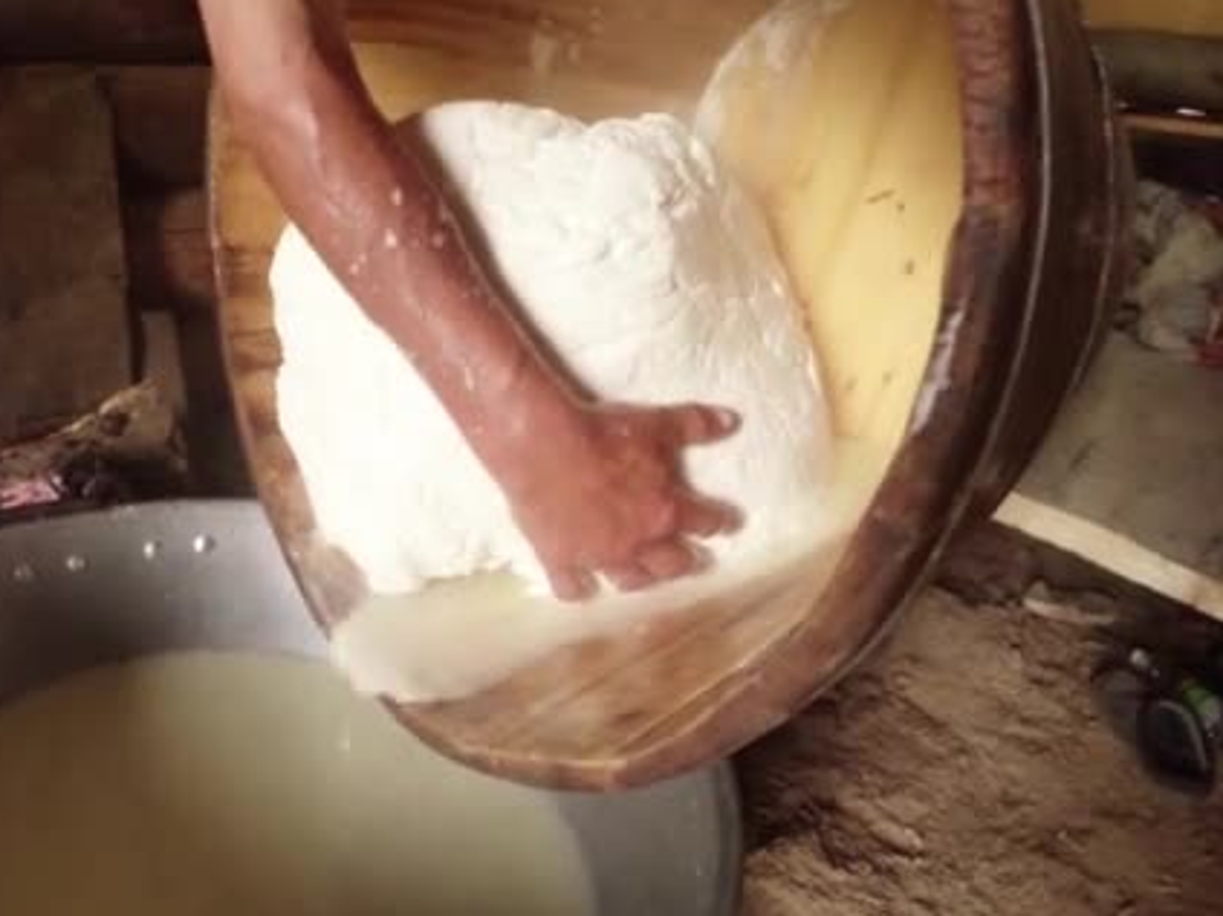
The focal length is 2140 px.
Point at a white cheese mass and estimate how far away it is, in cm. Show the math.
Pixel: (602, 316)
Edges: (284, 431), (782, 270)
Span in pixels = sqrt((782 - 284)^2 + (431 - 270)^2) = 523 px
True span: about 34.8 cm
Distance from the camera = focal length * true span / span in pixels = 2140 * 34.8 / 523 = 142.4 cm
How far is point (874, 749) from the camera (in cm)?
196.8
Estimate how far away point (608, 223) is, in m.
1.39
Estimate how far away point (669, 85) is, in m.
1.63
